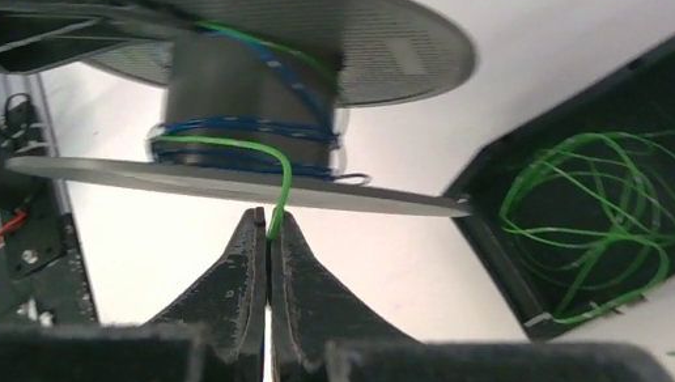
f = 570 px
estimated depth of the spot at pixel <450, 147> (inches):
18
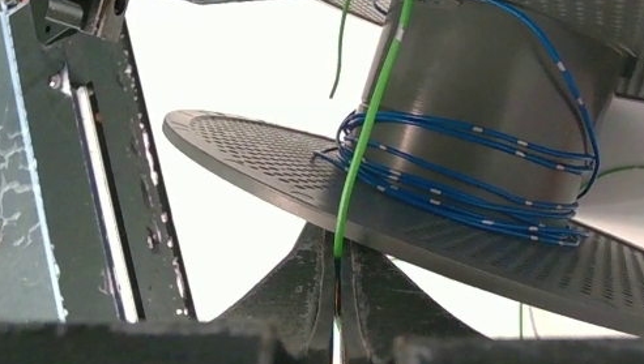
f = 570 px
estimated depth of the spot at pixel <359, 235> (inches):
4
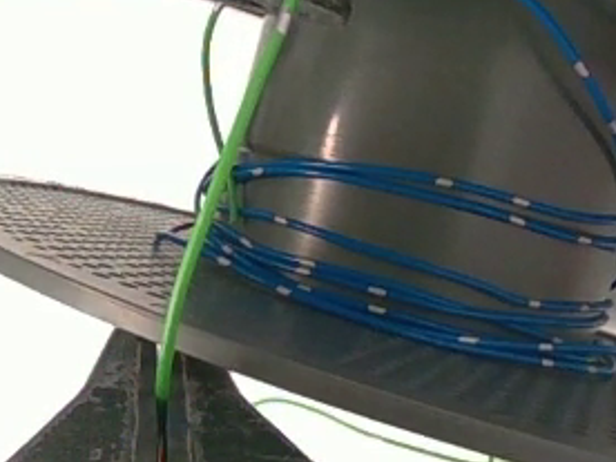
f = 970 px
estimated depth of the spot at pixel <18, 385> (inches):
14
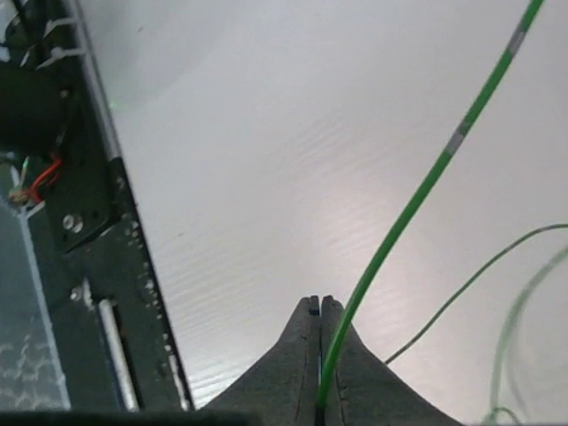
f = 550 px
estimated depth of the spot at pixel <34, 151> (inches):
16
